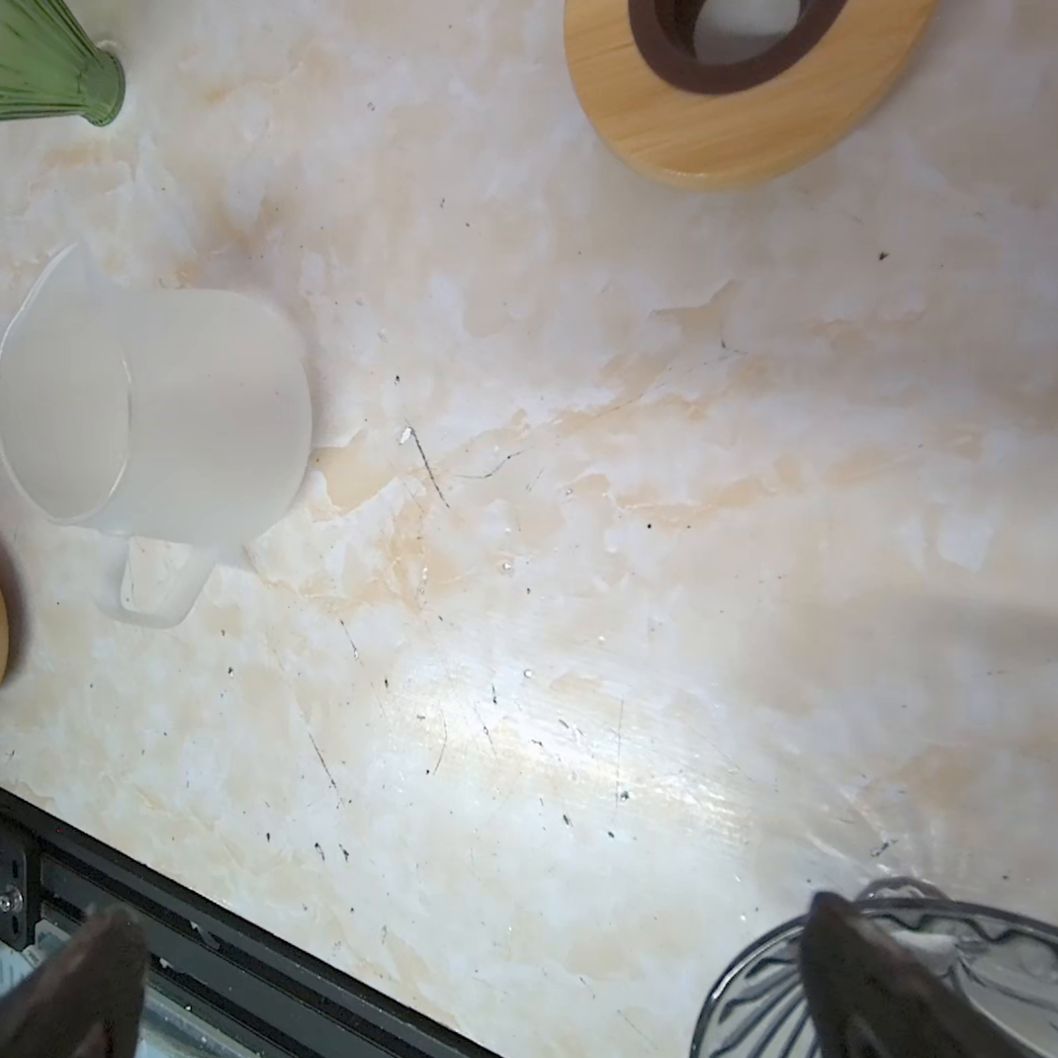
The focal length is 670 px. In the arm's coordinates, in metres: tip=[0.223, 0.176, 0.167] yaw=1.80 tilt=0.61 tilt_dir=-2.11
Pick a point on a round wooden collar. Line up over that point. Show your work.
Round wooden collar: pixel (704, 126)
Going straight down, the gripper lands at: (662, 680)
Offset right in the image: about 0.016 m
Offset up in the image: about 0.157 m
Image right, in the arm's axes = (cos(yaw), sin(yaw)) = (cos(1.80), sin(1.80)) = (-0.227, 0.974)
Image up, in the arm's axes = (-sin(yaw), cos(yaw)) = (-0.974, -0.227)
Move = offset right * image right + offset up * image up = 0.016 * (-0.227, 0.974) + 0.157 * (-0.974, -0.227) = (-0.157, -0.020) m
Target = tip + move = (0.223, 0.176) + (-0.157, -0.020) = (0.066, 0.156) m
Distance to move = sqrt((-0.157)^2 + (-0.020)^2) = 0.158 m
Lined up before the move (within 0.02 m)? 0.158 >= 0.02, so no
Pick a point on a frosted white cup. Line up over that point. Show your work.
Frosted white cup: pixel (150, 397)
Going straight down, the gripper lands at: (662, 680)
Offset right in the image: about -0.160 m
Offset up in the image: about 0.093 m
Image right, in the arm's axes = (cos(yaw), sin(yaw)) = (cos(1.80), sin(1.80)) = (-0.227, 0.974)
Image up, in the arm's axes = (-sin(yaw), cos(yaw)) = (-0.974, -0.227)
Move = offset right * image right + offset up * image up = -0.160 * (-0.227, 0.974) + 0.093 * (-0.974, -0.227) = (-0.054, -0.177) m
Target = tip + move = (0.223, 0.176) + (-0.054, -0.177) = (0.169, -0.001) m
Distance to move = sqrt((-0.054)^2 + (-0.177)^2) = 0.185 m
Lined up before the move (within 0.02 m)? 0.185 >= 0.02, so no
